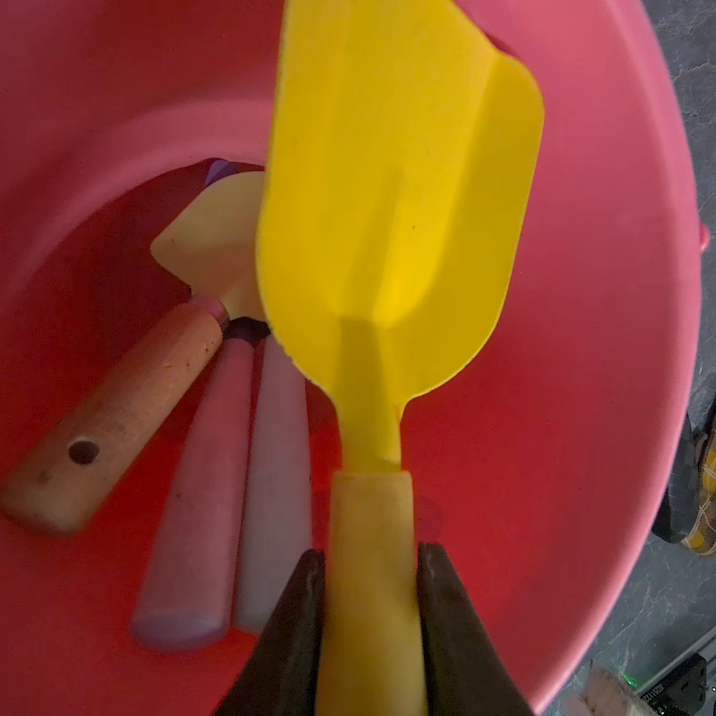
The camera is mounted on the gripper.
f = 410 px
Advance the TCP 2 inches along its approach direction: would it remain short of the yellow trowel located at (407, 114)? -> yes
